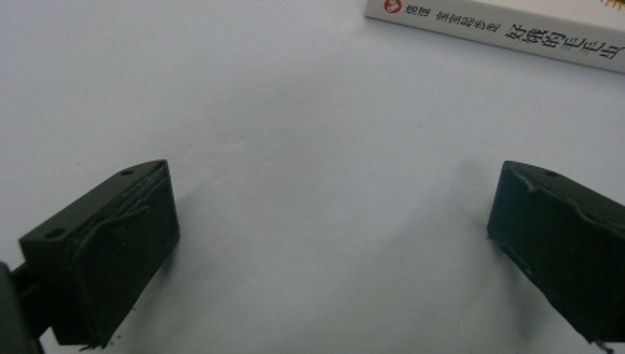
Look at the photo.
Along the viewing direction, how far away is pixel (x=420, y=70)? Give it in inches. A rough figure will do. roughly 5 in
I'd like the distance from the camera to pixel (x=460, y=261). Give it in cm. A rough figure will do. roughly 9 cm
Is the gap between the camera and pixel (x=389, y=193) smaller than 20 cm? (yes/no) yes
